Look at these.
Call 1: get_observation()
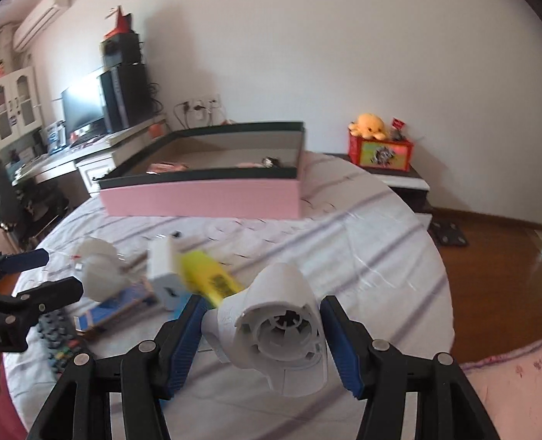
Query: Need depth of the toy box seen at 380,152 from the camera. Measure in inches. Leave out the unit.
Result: 43.1
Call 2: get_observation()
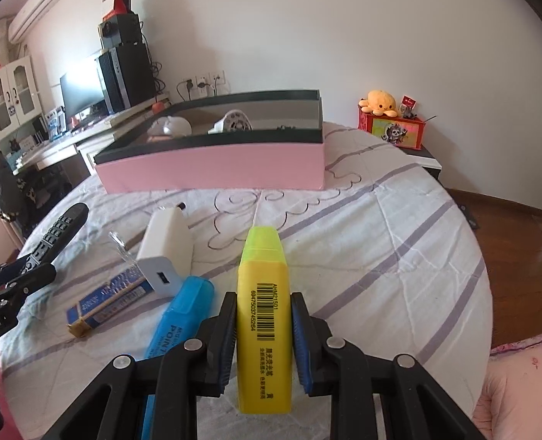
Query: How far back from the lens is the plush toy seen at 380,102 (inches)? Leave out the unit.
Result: 37.4
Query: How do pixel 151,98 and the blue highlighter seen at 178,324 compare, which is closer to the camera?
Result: blue highlighter seen at 178,324
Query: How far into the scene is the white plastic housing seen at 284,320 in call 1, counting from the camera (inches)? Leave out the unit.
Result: 3.7
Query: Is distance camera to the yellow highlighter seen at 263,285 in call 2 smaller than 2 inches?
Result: No
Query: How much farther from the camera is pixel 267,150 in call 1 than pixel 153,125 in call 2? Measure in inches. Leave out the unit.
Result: 4.7
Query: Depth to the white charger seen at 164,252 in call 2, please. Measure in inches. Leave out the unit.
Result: 4.9
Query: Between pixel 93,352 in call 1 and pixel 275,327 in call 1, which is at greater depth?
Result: pixel 93,352 in call 1
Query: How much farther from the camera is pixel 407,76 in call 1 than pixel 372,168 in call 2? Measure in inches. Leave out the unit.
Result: 29.9
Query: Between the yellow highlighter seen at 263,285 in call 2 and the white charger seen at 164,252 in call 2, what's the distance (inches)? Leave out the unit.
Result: 2.4
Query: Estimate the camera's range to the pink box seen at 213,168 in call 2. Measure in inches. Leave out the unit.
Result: 8.8
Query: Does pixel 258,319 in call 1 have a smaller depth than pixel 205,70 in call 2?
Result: Yes
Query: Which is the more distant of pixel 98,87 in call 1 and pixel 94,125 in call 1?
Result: pixel 94,125 in call 1
